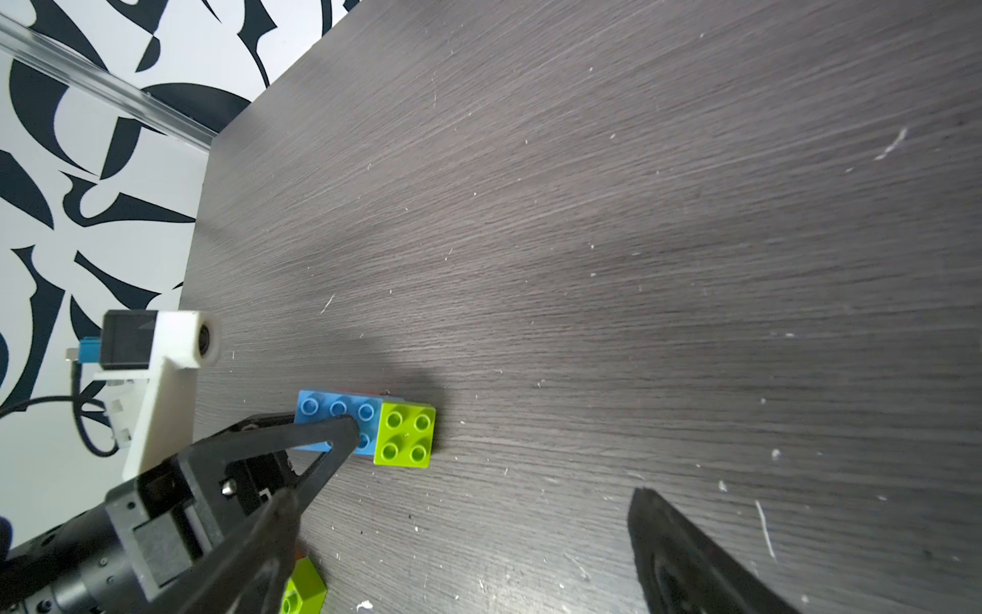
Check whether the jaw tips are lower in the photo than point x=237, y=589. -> No.
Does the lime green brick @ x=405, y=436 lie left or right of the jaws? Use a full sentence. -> Measured against the claw, the lime green brick @ x=405, y=436 lies left.
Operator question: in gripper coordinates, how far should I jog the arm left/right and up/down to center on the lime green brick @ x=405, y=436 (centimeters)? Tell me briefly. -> It's 4.2 centimeters left and 6.2 centimeters down.
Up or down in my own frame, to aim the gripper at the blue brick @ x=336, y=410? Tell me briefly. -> You'd move down.
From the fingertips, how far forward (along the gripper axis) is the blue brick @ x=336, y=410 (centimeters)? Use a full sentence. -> In the pointing direction, the distance still to close between the jaws and the blue brick @ x=336, y=410 is 9.3 centimeters.
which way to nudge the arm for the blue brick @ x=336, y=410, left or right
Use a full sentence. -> To line up with the blue brick @ x=336, y=410, the gripper must shift left.
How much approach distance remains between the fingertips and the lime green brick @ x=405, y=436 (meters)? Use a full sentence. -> The axial distance from the jaws to the lime green brick @ x=405, y=436 is 0.084 meters.
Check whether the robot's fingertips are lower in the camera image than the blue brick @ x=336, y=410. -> Yes.
